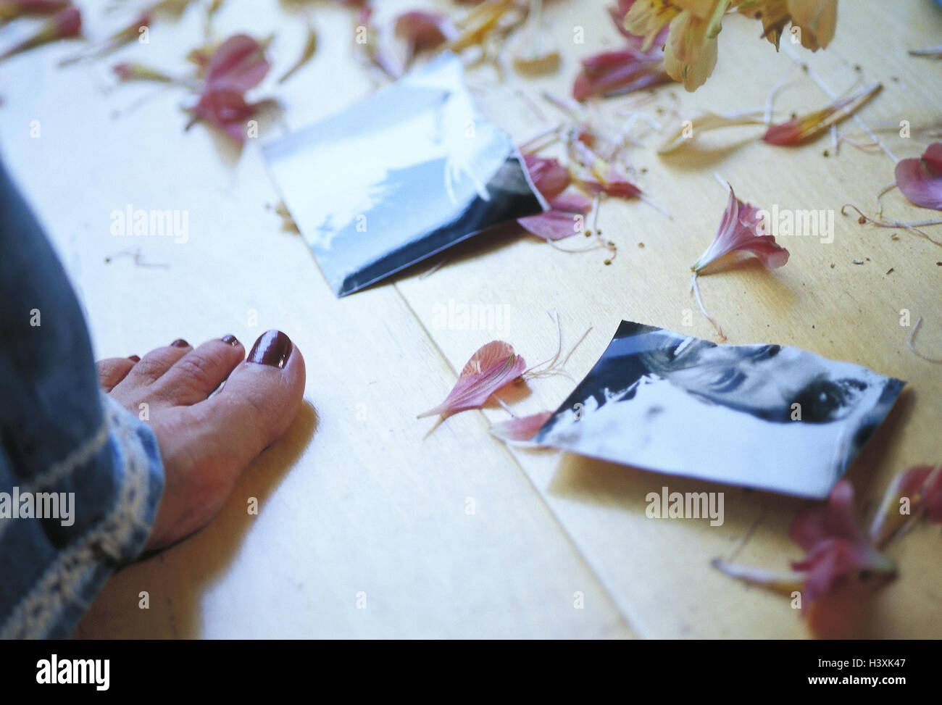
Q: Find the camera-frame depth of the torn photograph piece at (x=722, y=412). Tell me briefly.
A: Around 14.2 inches.
